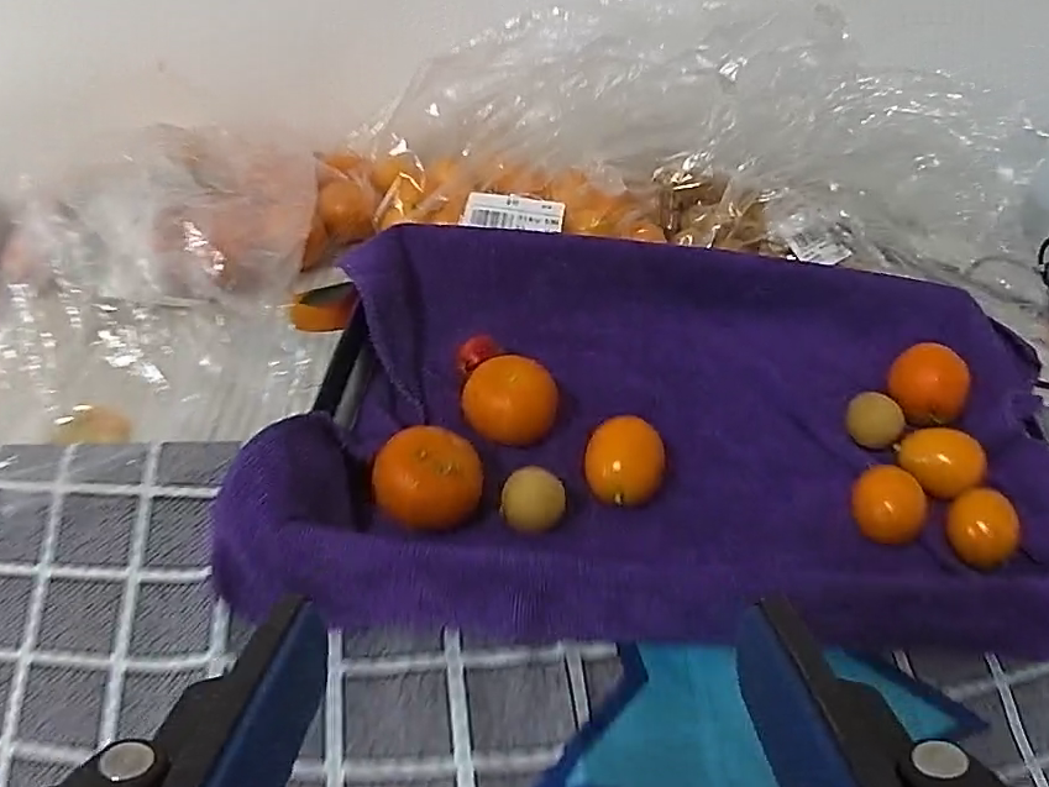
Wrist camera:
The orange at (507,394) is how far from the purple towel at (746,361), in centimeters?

Close to 13.4 cm.

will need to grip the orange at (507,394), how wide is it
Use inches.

1.6 in, roughly.

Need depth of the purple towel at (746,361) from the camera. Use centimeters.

Roughly 36.9 cm from the viewpoint.

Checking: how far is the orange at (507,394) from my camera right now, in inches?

The depth is 12.1 in.

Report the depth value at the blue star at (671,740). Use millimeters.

I'd estimate 234 mm.

